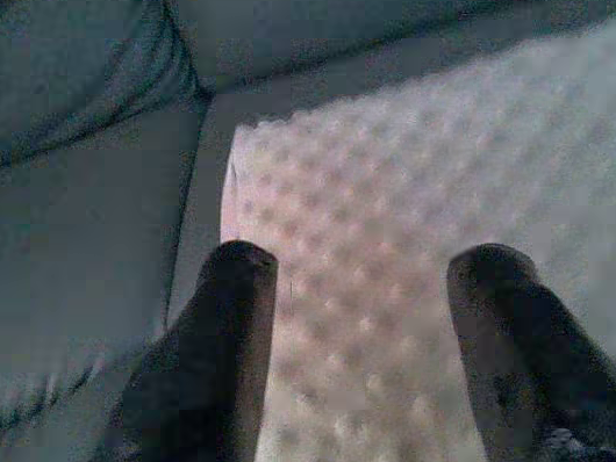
Quick one: depth of the spot at <69, 449>, in cm?
27.7 centimeters
Report the depth value at the spot at <485, 168>. Report lengths in cm.
18.9 centimeters
distance from camera to the spot at <280, 14>, in cm?
42.7 centimeters
Give me the range from the camera to the spot at <69, 264>. Report lengths in cm.
38.3 centimeters
Is the spot at <508, 379> more than 17 centimeters from where the picture was taken?
no
How far is it from the spot at <508, 379> over to the spot at <355, 193>, in cm?
14.6 centimeters
What's the depth to the spot at <355, 193>, in cm?
21.0 centimeters
Work out how far the spot at <280, 14> is from the spot at <69, 264>. Report lengths in cm.
27.7 centimeters
